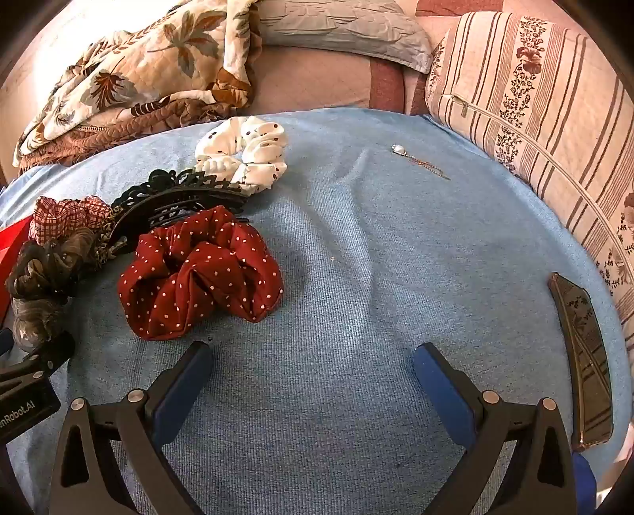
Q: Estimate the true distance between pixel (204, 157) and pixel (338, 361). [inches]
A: About 7 in
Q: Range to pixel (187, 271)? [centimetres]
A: About 10 cm
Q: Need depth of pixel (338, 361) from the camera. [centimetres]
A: About 11 cm
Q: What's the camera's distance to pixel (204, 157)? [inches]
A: About 7 in
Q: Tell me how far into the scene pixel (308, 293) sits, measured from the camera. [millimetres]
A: About 134 mm
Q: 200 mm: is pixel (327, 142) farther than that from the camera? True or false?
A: True
